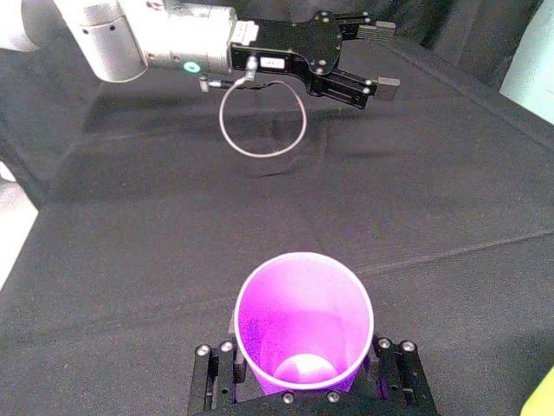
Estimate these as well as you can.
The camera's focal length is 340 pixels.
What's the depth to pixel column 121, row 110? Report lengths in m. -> ~0.48 m
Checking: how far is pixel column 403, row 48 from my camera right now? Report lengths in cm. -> ~66 cm
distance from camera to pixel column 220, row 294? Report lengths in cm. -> ~25 cm
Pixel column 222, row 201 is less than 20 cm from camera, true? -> No
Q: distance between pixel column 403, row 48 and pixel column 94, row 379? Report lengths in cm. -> ~72 cm
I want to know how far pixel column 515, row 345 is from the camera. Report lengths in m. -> ~0.22 m
